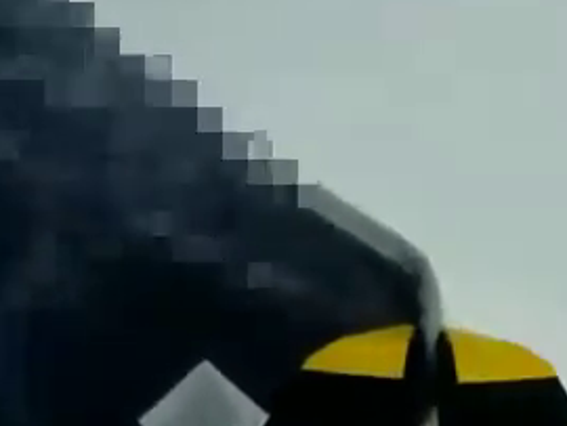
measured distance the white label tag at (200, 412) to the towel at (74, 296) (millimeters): 61
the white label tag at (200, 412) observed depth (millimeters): 121
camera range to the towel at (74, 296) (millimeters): 146
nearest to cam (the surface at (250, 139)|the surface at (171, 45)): surface at (250, 139)
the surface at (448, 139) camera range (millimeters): 146
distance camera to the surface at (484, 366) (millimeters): 85
